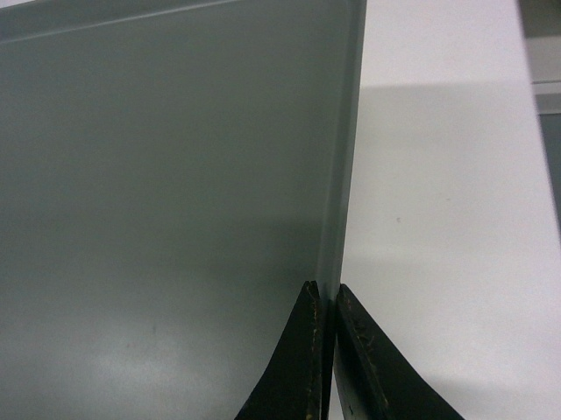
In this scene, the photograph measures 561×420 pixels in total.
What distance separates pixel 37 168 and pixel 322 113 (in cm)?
14.0

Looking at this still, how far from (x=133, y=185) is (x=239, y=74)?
6.6cm

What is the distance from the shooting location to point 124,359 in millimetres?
116

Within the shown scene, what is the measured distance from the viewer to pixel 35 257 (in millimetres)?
146

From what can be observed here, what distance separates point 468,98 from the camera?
0.279 meters

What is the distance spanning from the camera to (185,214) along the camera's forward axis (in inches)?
5.23

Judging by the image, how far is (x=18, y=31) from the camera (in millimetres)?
215

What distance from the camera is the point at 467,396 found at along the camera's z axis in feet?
0.669

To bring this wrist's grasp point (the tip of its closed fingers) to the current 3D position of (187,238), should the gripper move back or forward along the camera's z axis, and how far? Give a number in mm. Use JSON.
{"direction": "forward", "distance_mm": 27}

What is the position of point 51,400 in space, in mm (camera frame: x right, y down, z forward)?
(-82, 64, 121)

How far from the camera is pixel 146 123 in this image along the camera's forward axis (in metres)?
0.158

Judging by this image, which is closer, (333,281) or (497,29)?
(333,281)

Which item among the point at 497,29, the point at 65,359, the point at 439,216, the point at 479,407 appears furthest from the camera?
the point at 497,29

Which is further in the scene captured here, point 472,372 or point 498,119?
point 498,119

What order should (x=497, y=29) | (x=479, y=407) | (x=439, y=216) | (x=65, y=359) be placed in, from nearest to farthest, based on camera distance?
(x=65, y=359), (x=479, y=407), (x=439, y=216), (x=497, y=29)

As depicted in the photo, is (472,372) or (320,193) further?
(472,372)

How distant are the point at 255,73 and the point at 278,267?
88mm

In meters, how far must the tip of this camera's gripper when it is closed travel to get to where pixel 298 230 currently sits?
0.026

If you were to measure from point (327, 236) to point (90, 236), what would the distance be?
9.5 cm

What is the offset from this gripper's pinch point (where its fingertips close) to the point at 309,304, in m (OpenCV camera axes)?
(-0.004, -0.001, -0.014)

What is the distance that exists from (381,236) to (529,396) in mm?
124

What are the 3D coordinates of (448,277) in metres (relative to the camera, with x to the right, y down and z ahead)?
(0.105, 0.040, 0.231)

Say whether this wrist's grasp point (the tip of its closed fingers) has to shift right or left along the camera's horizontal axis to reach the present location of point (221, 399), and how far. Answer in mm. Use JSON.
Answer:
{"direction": "left", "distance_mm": 29}

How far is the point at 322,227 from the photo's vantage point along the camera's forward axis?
119 mm

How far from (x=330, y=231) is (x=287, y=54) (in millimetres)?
83

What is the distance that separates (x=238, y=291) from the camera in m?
0.115

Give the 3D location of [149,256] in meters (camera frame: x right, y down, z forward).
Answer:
(-0.051, 0.015, 0.129)
